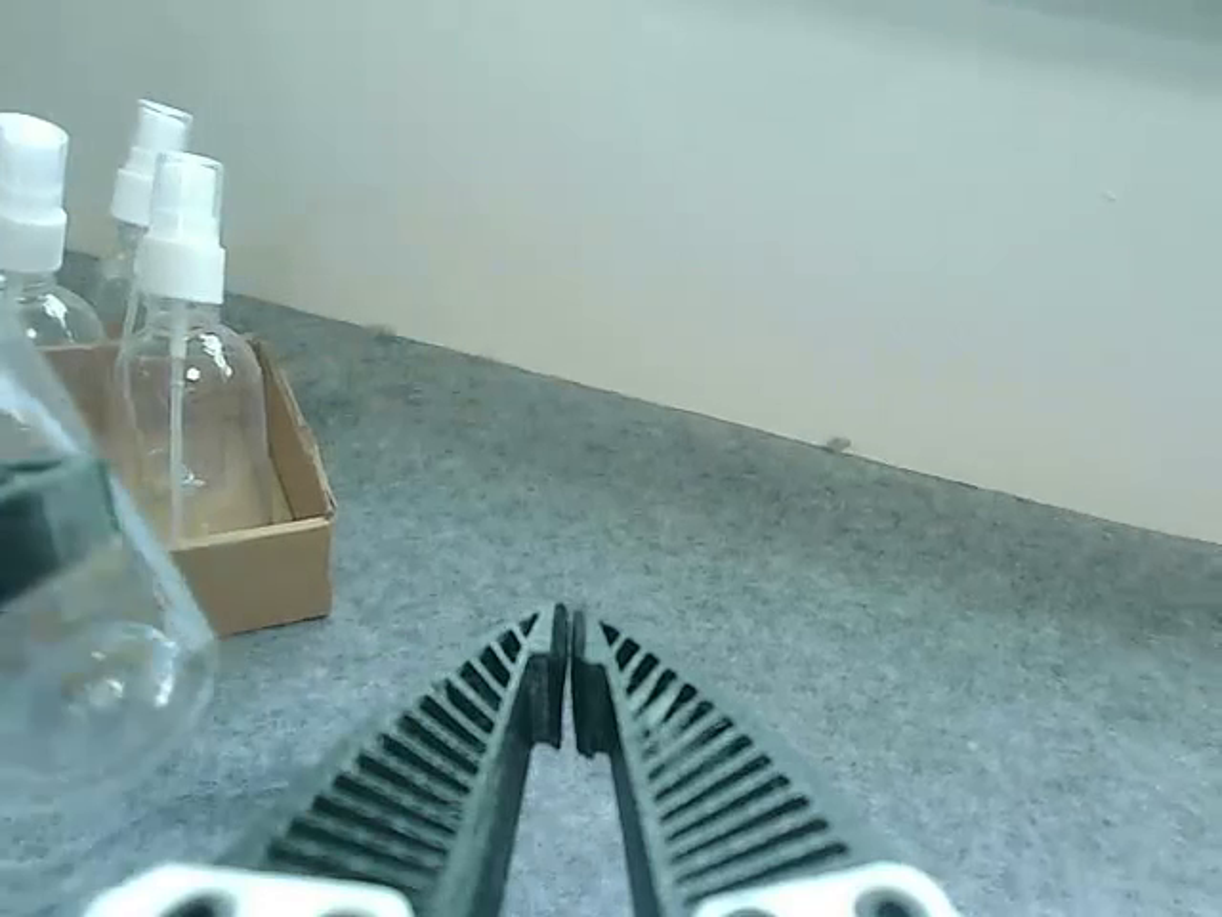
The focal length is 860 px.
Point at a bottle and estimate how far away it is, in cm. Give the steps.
Position in the image: (52, 316)
Edges: (17, 113), (60, 344)
Size in pixels = √((60 − 17)² + (344 − 113)²) = 235 px
True size ≈ 7.0 cm
Depth = focal length × true size / size in pixels = 860 × 7.0 / 235 = 25.6 cm
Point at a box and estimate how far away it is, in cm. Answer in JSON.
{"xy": [256, 577], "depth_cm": 27.9}
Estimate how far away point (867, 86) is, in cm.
38.8
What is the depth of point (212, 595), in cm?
27.5
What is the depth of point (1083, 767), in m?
0.296
